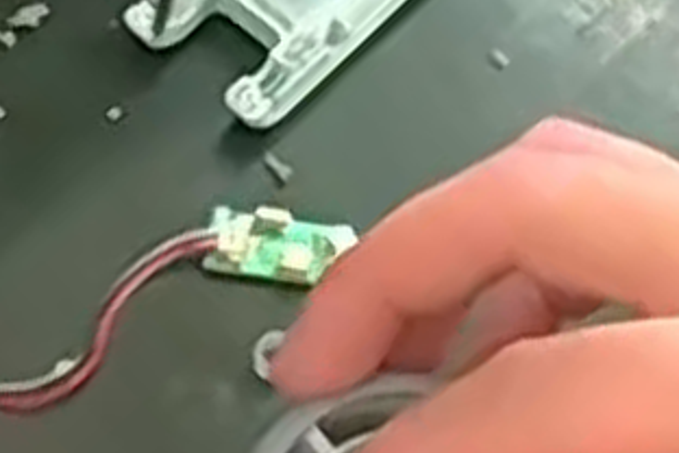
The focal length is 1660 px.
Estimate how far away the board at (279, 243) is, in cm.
34.5
